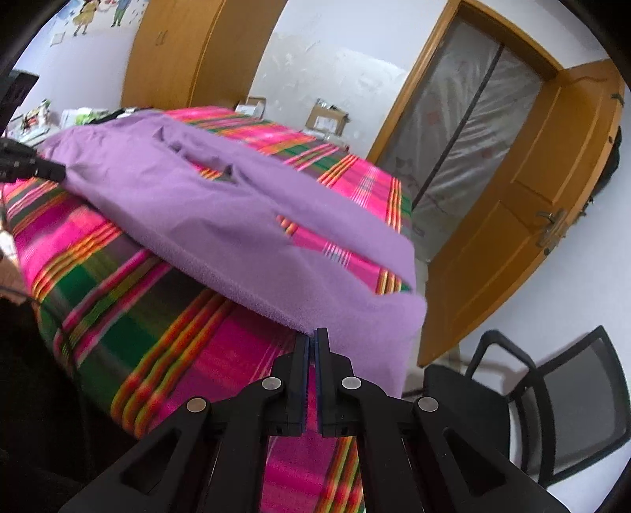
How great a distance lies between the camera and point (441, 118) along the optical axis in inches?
48.81

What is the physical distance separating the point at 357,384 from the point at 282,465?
3.98 inches

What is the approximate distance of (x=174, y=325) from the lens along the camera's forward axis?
15.2 cm

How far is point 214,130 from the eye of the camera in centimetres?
47.5

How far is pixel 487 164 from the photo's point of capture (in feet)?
4.234

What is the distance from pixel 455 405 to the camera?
1.797ft

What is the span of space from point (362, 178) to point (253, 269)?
439 millimetres

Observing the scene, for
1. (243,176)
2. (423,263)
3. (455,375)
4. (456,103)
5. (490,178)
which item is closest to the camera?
(243,176)

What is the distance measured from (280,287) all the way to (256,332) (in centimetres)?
3.9

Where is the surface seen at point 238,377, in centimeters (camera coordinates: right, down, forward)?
(-5.1, 7.1, 14.6)

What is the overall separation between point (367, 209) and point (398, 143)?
138.3 centimetres

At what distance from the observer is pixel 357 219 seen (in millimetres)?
343

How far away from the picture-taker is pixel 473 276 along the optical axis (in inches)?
42.05

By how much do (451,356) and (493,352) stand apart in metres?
0.311

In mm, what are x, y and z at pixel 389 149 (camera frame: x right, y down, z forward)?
(526, -848, 1494)

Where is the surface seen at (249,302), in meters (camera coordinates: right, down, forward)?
(-0.045, 0.021, 0.164)

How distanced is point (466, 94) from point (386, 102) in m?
0.639

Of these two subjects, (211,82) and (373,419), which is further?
(211,82)

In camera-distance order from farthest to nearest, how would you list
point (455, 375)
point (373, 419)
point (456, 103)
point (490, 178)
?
point (490, 178) > point (456, 103) > point (455, 375) > point (373, 419)

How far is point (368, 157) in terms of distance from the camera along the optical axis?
1.342m

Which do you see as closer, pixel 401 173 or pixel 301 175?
pixel 301 175

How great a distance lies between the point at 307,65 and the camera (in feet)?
3.661

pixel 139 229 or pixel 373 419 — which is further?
pixel 139 229
